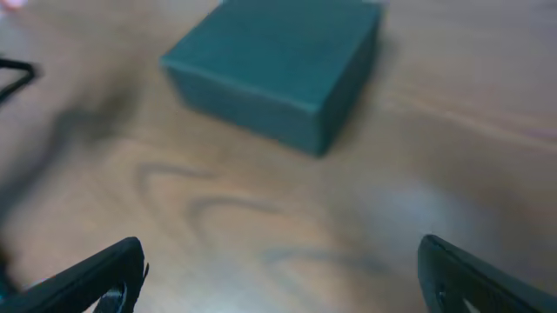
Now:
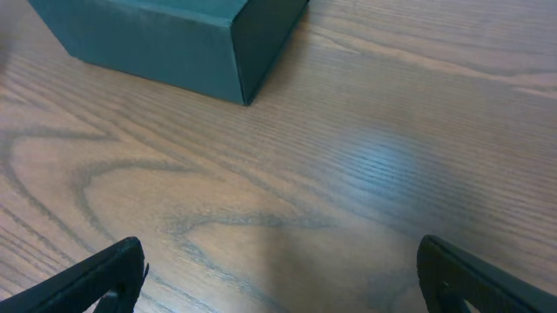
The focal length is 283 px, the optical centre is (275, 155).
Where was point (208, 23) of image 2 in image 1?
[301, 107]
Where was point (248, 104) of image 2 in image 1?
[321, 157]
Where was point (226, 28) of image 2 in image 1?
[316, 112]
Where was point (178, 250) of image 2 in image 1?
[267, 274]
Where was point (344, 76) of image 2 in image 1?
[404, 137]
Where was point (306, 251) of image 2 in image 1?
[366, 288]
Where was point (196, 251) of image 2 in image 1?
[280, 277]
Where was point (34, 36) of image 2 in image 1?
[154, 86]
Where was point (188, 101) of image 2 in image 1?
[272, 150]
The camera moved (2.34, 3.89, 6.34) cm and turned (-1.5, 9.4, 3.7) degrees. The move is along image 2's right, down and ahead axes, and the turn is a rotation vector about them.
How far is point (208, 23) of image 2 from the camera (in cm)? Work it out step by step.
In image 1: (301, 107)
Lens distortion: small
Without the rotation = (301, 107) rotated by (1.5, -9.4, -3.7) degrees = (251, 99)
Shift in y = 99 - 23 = 76 px
Pixels from centre = 99 - 155 = -56 px
Depth = (focal length * move down - pixels from centre * move ahead) / shift = (283 * 3.89 - (-56) * 6.34) / 76 = (1100.87 - (-355.04)) / 76 = 1455.91 / 76 = 19.2 cm
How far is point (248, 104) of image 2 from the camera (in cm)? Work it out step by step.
In image 1: (321, 157)
Lens distortion: small
Without the rotation = (321, 157) rotated by (1.5, -9.4, -3.7) degrees = (274, 148)
Shift in y = 148 - 104 = 44 px
Pixels from centre = 148 - 155 = -7 px
Depth = (focal length * move down - pixels from centre * move ahead) / shift = (283 * 3.89 - (-7) * 6.34) / 44 = (1100.87 - (-44.38)) / 44 = 1145.25 / 44 = 26.0 cm
